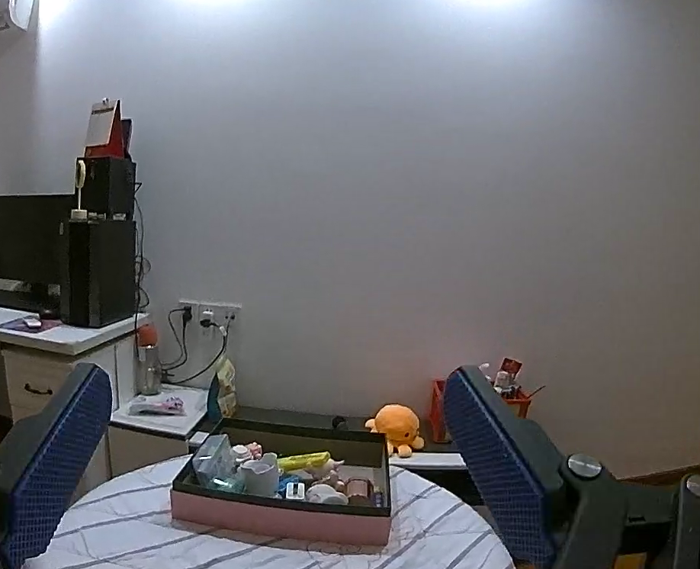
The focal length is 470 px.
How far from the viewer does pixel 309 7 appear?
1603 mm

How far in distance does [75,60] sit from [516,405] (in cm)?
224.6

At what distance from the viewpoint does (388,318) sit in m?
1.716

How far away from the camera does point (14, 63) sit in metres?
1.643

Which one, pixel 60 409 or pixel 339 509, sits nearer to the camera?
pixel 60 409

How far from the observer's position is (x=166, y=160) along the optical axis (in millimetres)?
1671

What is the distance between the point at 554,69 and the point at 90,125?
1794mm

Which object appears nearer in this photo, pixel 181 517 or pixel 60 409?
pixel 60 409

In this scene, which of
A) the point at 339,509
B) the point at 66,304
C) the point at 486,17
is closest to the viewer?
the point at 339,509

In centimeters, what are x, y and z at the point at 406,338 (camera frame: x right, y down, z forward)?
(20.8, 19.8, 172.3)

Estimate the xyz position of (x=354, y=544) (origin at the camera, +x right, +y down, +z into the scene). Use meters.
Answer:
(0.017, 0.329, 0.533)

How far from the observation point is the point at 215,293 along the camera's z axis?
1718 mm

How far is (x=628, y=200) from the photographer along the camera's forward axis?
165.7cm

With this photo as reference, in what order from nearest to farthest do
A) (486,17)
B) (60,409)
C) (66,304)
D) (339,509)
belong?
1. (60,409)
2. (339,509)
3. (66,304)
4. (486,17)

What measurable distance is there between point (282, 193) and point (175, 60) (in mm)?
713

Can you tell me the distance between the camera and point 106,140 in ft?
4.624

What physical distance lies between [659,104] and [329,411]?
6.217 feet

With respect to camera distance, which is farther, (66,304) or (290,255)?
(290,255)

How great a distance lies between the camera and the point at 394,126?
1647mm

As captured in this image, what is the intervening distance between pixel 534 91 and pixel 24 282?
2155mm

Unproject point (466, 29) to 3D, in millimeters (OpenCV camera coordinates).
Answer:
(488, -968, 1602)

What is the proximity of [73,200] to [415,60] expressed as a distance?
139.5cm

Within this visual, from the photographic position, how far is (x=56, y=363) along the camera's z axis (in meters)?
1.191
